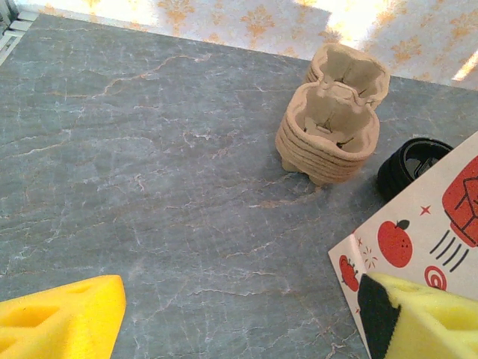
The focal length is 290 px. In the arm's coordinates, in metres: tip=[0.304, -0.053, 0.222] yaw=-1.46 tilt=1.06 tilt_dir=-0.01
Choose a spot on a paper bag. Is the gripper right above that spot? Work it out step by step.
Paper bag: pixel (420, 239)
Where the gripper would land: (193, 345)
Gap right in the picture ≈ 0.144 m
Gap up in the picture ≈ 0.056 m
Picture right, in the arm's axes = (cos(yaw), sin(yaw)) = (cos(-1.46), sin(-1.46)) = (0.111, -0.994)
Picture up, in the arm's axes = (-sin(yaw), cos(yaw)) = (0.994, 0.111)
Move = gap right * picture right + gap up * picture up = 0.144 * (0.111, -0.994) + 0.056 * (0.994, 0.111) = (0.072, -0.137) m
New position = tip + move = (0.304, -0.053) + (0.072, -0.137) = (0.376, -0.190) m
Distance to move = sqrt(0.072^2 + (-0.137)^2) = 0.155 m
Lined up (within 0.02 m)? 0.155 >= 0.02, so no
